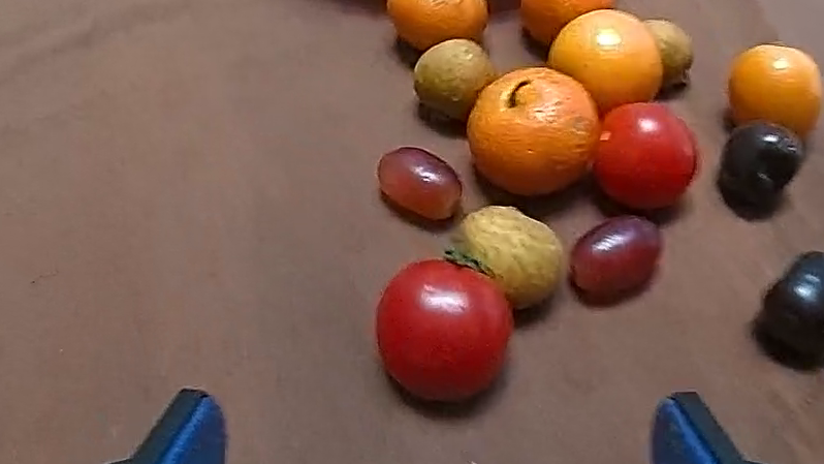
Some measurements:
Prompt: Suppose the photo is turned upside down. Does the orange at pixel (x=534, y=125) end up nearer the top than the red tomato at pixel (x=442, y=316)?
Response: no

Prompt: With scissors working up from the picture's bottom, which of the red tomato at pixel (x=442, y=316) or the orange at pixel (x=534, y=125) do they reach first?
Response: the red tomato

